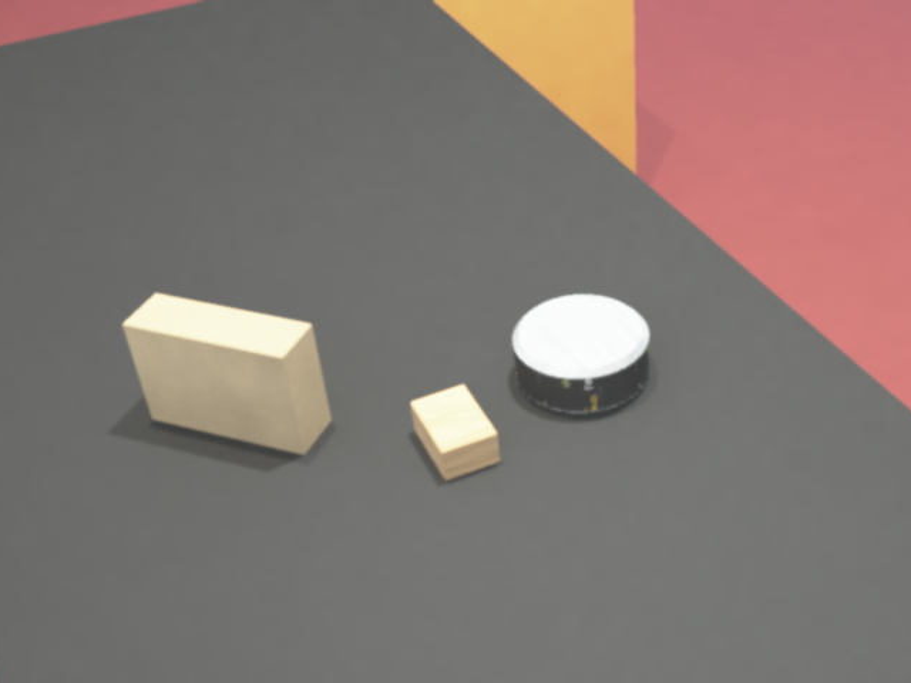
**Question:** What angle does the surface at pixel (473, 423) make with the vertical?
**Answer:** 90 degrees

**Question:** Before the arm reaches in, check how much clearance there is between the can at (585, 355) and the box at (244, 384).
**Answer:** 0.12 metres

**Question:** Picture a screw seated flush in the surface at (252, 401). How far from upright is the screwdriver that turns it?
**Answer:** 90 degrees

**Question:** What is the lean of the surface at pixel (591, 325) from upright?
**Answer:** 90 degrees

